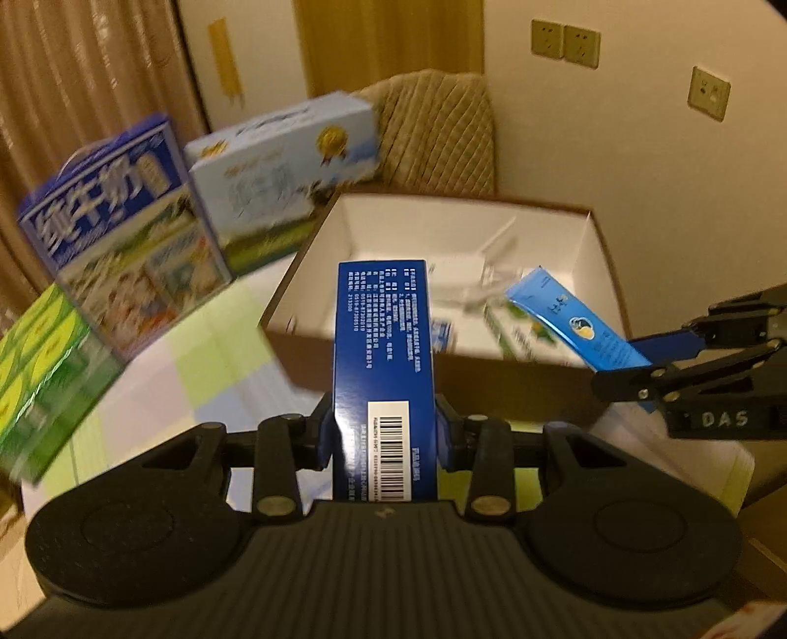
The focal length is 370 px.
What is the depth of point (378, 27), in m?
0.545
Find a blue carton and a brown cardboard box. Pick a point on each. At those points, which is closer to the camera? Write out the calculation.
Blue carton: at (383, 387), depth ≈ 13.4 cm
Brown cardboard box: at (367, 222), depth ≈ 49.9 cm
Depths: 13.4 < 49.9
Closer: blue carton
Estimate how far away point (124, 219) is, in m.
0.353
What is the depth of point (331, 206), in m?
0.453
